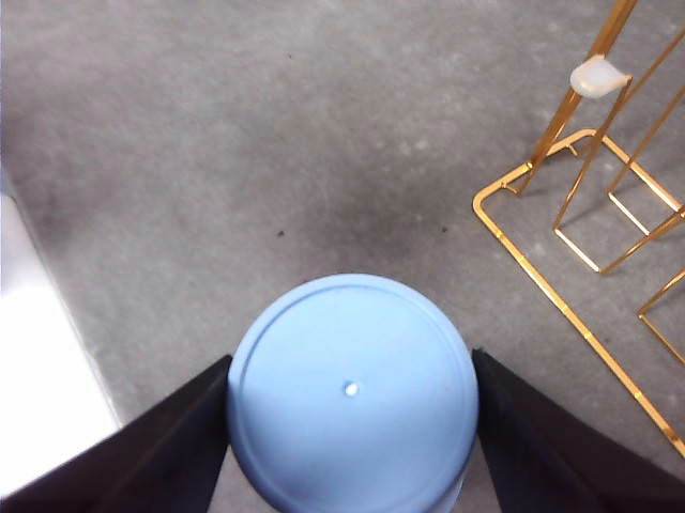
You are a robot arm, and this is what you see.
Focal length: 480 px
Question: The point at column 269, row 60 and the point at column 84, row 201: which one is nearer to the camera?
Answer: the point at column 84, row 201

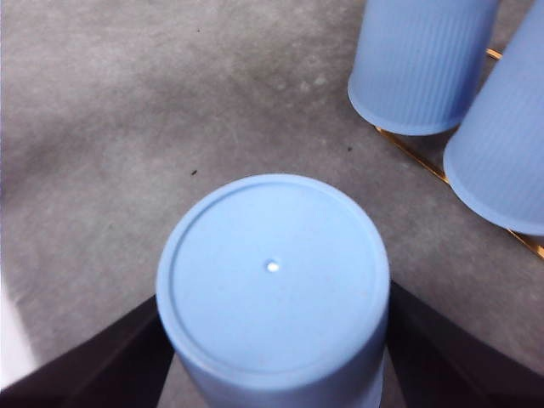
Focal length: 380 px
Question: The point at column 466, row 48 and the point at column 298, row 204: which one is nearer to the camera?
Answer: the point at column 298, row 204

